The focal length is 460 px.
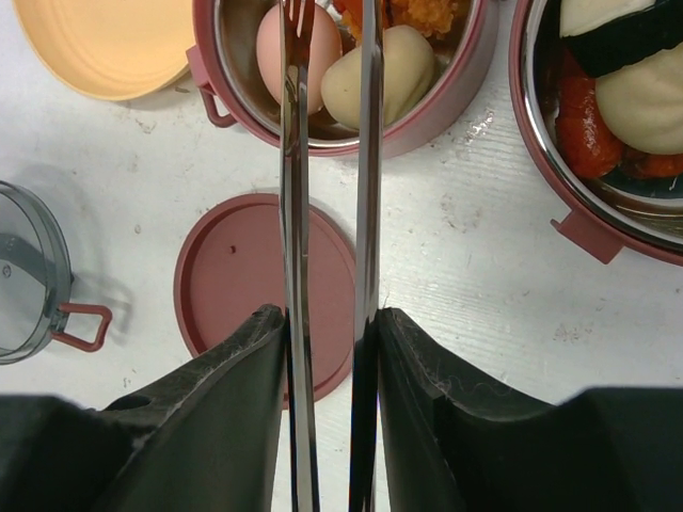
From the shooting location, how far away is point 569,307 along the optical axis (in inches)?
9.87

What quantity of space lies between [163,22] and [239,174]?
11.6 centimetres

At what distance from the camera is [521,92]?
0.525ft

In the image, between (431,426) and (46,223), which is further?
(46,223)

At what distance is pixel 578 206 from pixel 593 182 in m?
0.079

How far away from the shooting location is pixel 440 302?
27.6cm

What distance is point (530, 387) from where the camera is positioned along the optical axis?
0.264m

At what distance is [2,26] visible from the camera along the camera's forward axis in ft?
1.233

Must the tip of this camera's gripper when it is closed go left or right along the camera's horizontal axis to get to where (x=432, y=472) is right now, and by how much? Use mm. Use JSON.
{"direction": "right", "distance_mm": 17}

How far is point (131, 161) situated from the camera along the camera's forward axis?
1.137 ft

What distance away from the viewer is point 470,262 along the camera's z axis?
267 millimetres

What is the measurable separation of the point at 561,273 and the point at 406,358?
0.187m

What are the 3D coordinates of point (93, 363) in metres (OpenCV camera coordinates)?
(-0.212, 0.092, 0.393)

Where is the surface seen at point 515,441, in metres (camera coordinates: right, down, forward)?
(0.016, 0.017, 0.044)

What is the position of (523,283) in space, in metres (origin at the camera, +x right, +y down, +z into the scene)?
(0.101, 0.015, 0.257)

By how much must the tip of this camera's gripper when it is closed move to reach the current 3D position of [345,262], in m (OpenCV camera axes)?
(0.006, -0.014, 0.139)

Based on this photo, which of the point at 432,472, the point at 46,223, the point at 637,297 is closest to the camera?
the point at 432,472

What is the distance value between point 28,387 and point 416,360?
469mm

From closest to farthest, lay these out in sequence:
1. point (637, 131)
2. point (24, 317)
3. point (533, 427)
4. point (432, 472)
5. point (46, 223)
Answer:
point (533, 427)
point (432, 472)
point (637, 131)
point (46, 223)
point (24, 317)

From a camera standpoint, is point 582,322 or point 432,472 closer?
point 432,472

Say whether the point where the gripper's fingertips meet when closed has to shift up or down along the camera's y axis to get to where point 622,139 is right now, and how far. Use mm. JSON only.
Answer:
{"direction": "up", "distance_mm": 66}

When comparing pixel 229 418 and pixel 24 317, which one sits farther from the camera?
pixel 24 317

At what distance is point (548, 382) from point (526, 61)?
179 mm

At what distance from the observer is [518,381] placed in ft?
0.872

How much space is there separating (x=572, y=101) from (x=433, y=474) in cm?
19.5

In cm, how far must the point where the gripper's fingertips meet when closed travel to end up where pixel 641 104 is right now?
13.8

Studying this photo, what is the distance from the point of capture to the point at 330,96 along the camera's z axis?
0.228m
